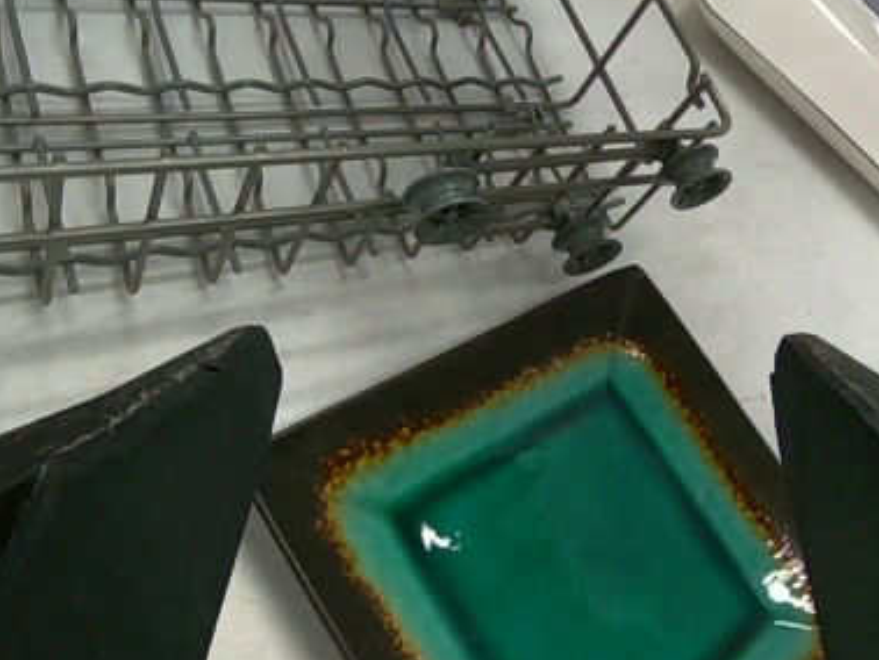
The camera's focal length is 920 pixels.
If the goal is to move the gripper away from the rack at <138, 31>, is the correct sideways direction left or right?
right
Which direction, right or left, would a robot push the dark green-centred square plate at <536, 533> to get it to the rack at <138, 31>?
left
If the gripper travels 100 mm the way it's pointing, do its fingertips stop short of the point level with the rack at <138, 31>?
yep
If the robot picked up the dark green-centred square plate at <536, 533> and carried it over to the rack at <138, 31>, would it move up or down in the image?
up
If we drive the gripper forward 80 mm, do the fingertips go past the point where they'd be even with the dark green-centred square plate at <536, 533>?
yep
